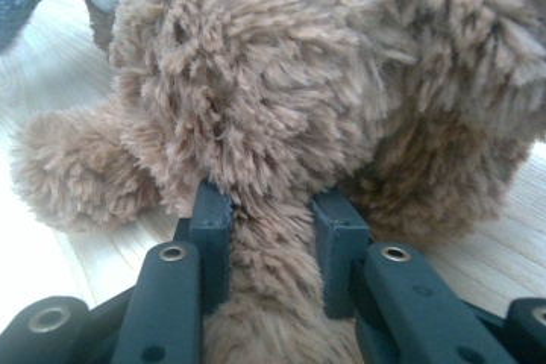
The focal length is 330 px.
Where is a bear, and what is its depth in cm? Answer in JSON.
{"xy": [272, 257], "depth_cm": 8.3}
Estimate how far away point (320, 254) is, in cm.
8.3
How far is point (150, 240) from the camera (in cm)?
16.2
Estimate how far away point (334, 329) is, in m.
0.079
